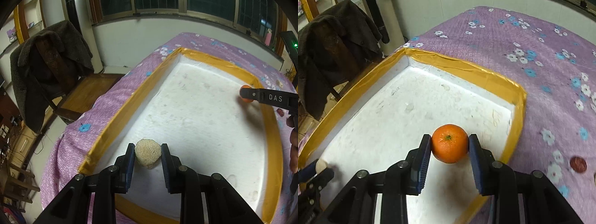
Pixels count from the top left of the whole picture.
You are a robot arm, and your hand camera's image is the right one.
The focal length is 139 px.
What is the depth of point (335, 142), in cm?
16.5
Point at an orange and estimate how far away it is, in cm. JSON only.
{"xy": [449, 143], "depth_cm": 10.1}
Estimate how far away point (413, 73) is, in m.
0.235
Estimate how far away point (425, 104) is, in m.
0.191
